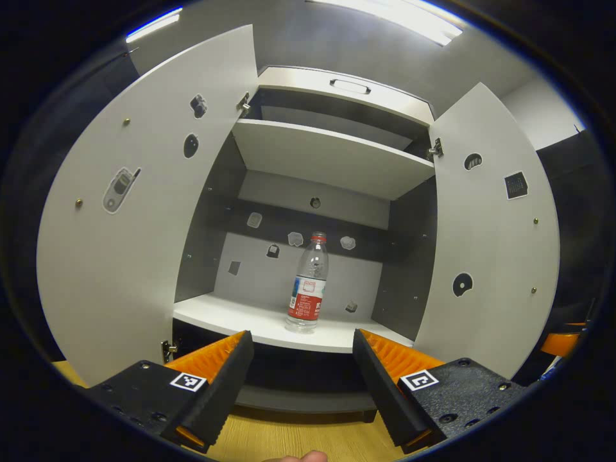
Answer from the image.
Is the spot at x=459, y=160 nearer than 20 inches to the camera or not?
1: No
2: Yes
2: Yes
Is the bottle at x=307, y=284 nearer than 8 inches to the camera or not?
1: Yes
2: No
2: No
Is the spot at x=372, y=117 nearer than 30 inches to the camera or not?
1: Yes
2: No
1: Yes
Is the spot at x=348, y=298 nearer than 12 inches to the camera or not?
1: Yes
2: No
2: No
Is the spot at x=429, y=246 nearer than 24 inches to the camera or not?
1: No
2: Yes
2: Yes
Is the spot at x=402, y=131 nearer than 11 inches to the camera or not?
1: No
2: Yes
1: No
